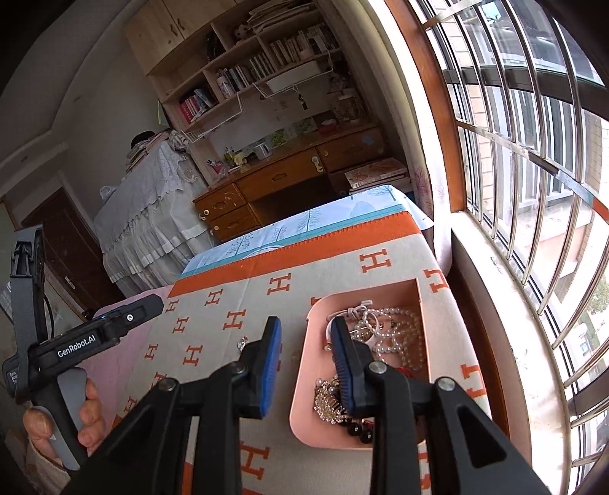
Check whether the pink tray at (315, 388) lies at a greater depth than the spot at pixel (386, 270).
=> No.
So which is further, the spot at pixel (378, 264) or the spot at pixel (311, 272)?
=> The spot at pixel (311, 272).
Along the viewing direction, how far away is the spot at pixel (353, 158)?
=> Approximately 105.3 cm.
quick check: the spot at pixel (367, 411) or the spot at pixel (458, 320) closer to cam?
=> The spot at pixel (367, 411).
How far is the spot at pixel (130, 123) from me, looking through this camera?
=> Approximately 136.2 cm.
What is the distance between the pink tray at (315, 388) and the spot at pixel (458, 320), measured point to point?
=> Approximately 18.2 cm.
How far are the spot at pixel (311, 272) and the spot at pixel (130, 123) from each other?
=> Approximately 223.8 cm.
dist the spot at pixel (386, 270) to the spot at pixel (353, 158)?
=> Approximately 89.9 cm.
